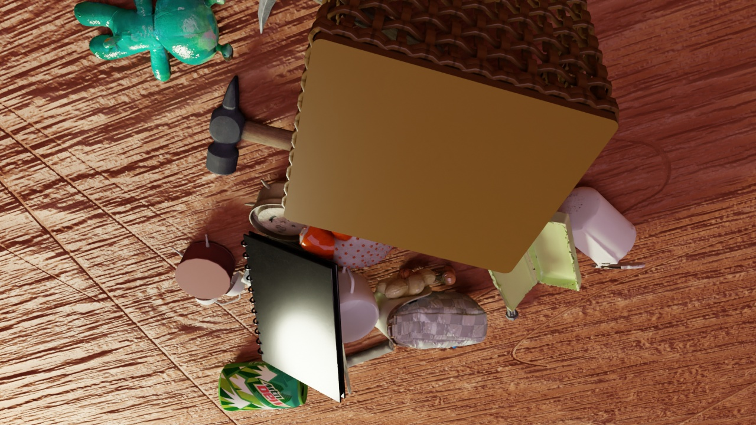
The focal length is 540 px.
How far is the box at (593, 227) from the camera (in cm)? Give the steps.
Endpoints: (566, 199), (625, 255)
Actual size ≈ 11.7 cm
Size in the image = √((625 − 566)² + (255 − 199)²) = 81 px
Depth = focal length × actual size ÷ size in the image = 540 × 11.7 ÷ 81 = 78.0 cm
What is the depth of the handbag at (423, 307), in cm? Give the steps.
Endpoints: (375, 324), (487, 324)
Actual size ≈ 17.3 cm
Size in the image = 487 − 375 = 112 px
Depth = focal length × actual size ÷ size in the image = 540 × 17.3 ÷ 112 = 83.4 cm
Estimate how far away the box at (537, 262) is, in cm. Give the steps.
Endpoints: (492, 282), (575, 245)
Actual size ≈ 12.9 cm
Size in the image = √((575 − 492)² + (282 − 245)²) = 91 px
Depth = focal length × actual size ÷ size in the image = 540 × 12.9 ÷ 91 = 76.5 cm
